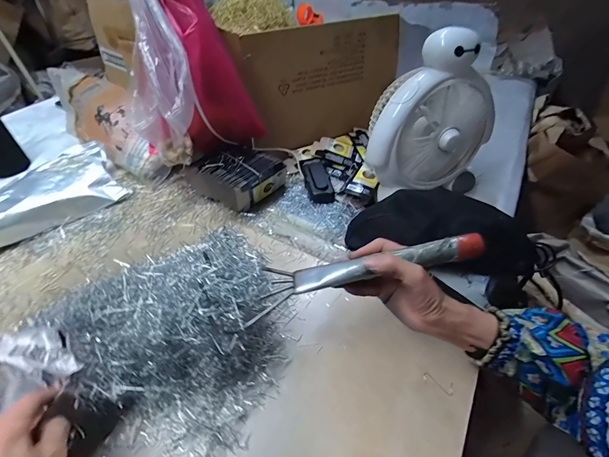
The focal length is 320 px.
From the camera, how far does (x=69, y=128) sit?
2.550 feet

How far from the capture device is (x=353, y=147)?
2.339 ft

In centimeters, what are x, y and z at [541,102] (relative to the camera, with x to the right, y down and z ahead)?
(72.5, -38.4, 96.8)

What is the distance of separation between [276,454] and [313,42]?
66.4cm

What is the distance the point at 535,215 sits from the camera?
0.889 meters

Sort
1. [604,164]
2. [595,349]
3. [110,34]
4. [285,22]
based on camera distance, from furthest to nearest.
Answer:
[285,22]
[110,34]
[604,164]
[595,349]

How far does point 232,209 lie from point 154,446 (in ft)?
1.237

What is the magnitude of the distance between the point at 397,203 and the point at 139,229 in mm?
454

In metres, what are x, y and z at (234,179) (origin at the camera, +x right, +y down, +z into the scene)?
(-0.124, -0.087, 0.559)

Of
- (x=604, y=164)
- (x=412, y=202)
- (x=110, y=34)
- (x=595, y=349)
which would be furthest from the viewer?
(x=110, y=34)

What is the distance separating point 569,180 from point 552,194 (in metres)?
0.063

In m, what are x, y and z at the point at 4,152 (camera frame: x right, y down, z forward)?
(-0.627, -0.158, 0.661)

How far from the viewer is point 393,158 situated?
21.84 inches

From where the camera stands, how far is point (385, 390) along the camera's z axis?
387 millimetres

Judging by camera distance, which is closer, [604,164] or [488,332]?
[488,332]

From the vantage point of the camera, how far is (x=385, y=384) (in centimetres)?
39.1

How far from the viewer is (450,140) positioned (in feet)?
1.767

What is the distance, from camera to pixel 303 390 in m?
0.382

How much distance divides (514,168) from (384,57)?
381mm

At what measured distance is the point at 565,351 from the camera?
323 millimetres

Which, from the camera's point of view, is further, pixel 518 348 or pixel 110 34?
pixel 110 34

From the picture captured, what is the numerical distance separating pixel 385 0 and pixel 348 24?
1.113m

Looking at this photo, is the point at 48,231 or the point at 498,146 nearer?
the point at 48,231
